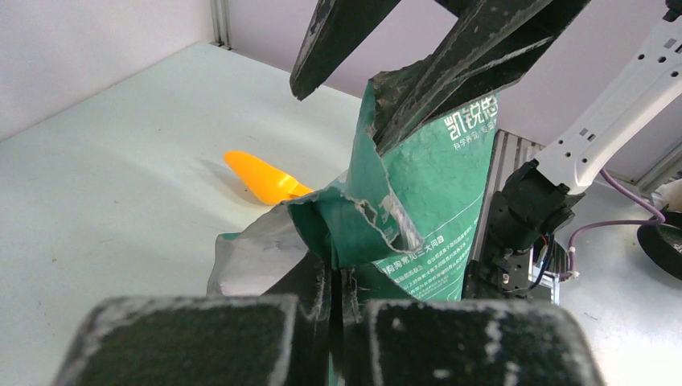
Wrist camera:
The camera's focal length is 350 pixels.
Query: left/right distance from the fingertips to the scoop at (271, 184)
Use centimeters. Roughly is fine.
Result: 10 centimeters left
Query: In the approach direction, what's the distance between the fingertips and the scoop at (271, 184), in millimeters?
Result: ~252 millimeters
